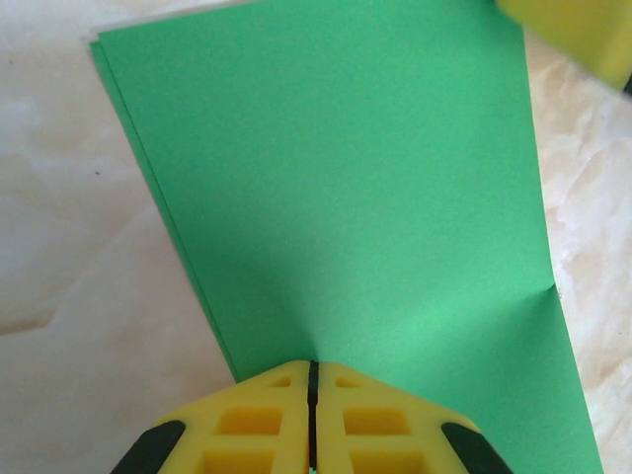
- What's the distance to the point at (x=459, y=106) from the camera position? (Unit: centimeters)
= 9.3
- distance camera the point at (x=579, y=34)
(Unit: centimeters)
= 6.7
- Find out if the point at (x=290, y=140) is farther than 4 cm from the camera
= yes
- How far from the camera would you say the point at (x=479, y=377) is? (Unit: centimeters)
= 12.1
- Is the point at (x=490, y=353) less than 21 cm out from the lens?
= yes
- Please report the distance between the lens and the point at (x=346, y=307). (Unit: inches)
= 3.7
